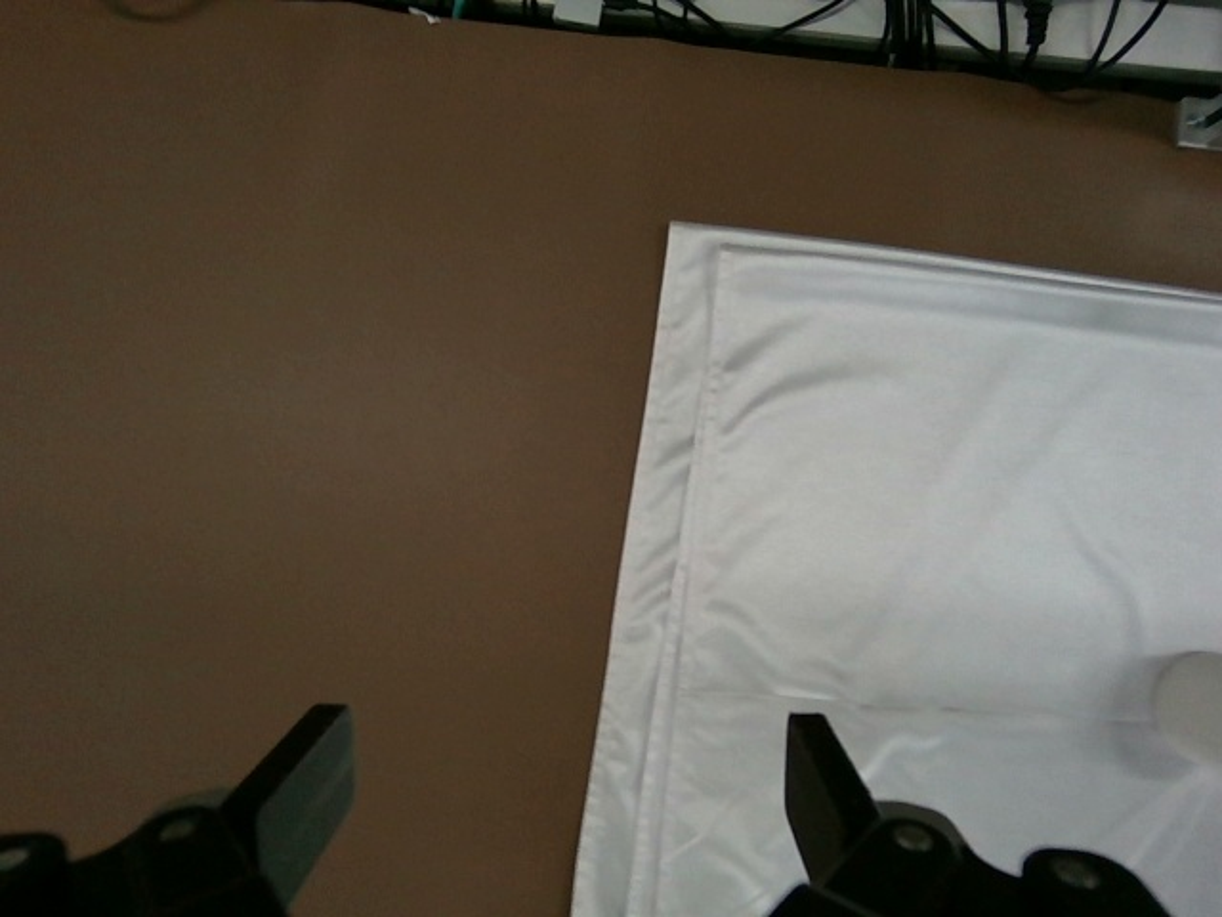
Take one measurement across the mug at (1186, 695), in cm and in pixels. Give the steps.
Actual size ≈ 7.8 cm
Endpoints: (1186, 654), (1186, 757)
Size in the image = 757 - 654 = 103 px
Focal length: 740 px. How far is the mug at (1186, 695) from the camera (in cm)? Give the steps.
Depth = focal length * actual size / size in the image = 740 * 7.8 / 103 = 56.0 cm
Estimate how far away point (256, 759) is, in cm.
58.9
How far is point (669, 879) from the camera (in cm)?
58.1
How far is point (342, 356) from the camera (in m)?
0.602
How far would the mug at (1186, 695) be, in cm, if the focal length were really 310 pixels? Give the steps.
Depth = focal length * actual size / size in the image = 310 * 7.8 / 103 = 23.5 cm
